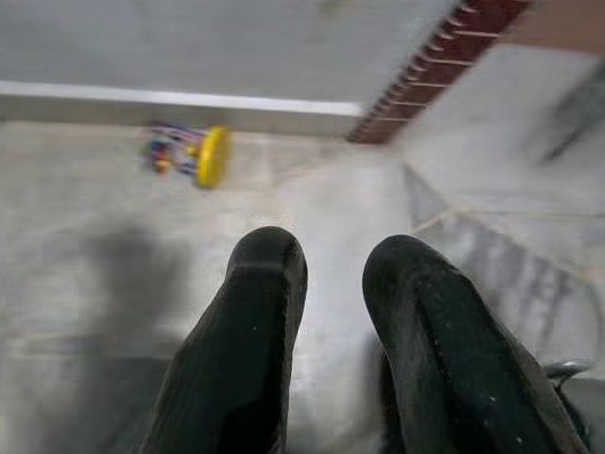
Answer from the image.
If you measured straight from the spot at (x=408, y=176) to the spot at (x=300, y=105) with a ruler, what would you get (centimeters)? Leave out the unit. 22.3
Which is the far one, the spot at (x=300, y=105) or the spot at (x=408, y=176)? spot at (x=408, y=176)
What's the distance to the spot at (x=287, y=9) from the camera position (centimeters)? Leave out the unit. 42.5
